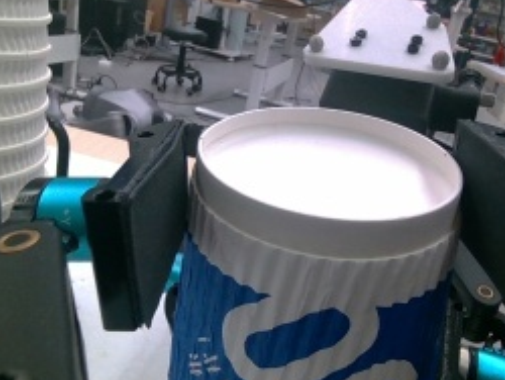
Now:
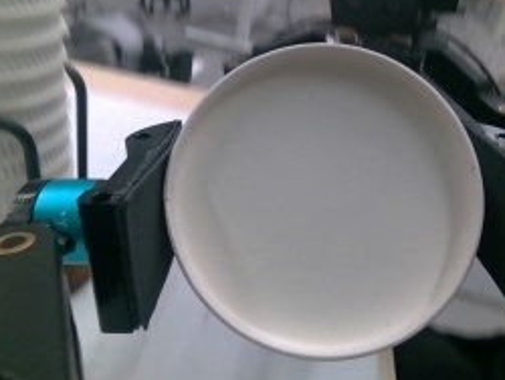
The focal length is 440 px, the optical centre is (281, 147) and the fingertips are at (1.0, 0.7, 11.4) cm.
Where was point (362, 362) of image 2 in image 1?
out of view
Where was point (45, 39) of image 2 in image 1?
[24, 85]
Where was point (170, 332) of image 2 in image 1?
out of view
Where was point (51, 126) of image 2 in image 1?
[22, 177]
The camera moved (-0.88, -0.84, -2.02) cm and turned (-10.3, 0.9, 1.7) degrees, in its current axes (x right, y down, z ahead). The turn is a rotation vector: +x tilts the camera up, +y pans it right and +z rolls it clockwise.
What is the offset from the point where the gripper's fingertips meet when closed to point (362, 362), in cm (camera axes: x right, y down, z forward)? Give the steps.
In image 1: out of view, so can't triangulate
Depth ≈ 27.4 cm
Right of the camera = (x − centre x) × depth / focal length = (362 − 281) × 27.4 / 440 = 5.0 cm
Down from the camera = (y − centre y) × depth / focal length = (362 − 147) × 27.4 / 440 = 13.4 cm
Offset = (right, down, depth) − fingertips = (5.0, 13.4, 27.4) − (1.0, 0.7, 11.4) = (4.0, 12.7, 16.0) cm
Between the fingers? no
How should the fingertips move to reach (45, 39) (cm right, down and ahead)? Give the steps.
In image 1: (24, 85)
Lens distortion: small
Corrected for the turn = (24, 85) rotated by (10.3, -0.9, -1.7) degrees = (1, 9)
Disparity in x = 1 − 45 = -44 px
Pixels from centre = 1 − 281 = -280 px
Depth = (focal length × move right − pixels from centre × move ahead) / disparity = (440 × (-0.88) − (-280) × (-2.02)) / (-44) = (-387.2 − 565.6) / (-44) = -952.8 / (-44) = 21.7 cm
Right of the camera = (x − centre x) × depth / focal length = (45 − 281) × 21.7 / 440 = -11.6 cm
Down from the camera = (y − centre y) × depth / focal length = (39 − 147) × 21.7 / 440 = -5.3 cm
Offset = (right, down, depth) − fingertips = (-11.6, -5.3, 21.7) − (1.0, 0.7, 11.4) = (-12.6, -6.0, 10.3) cm
Between the fingers? no
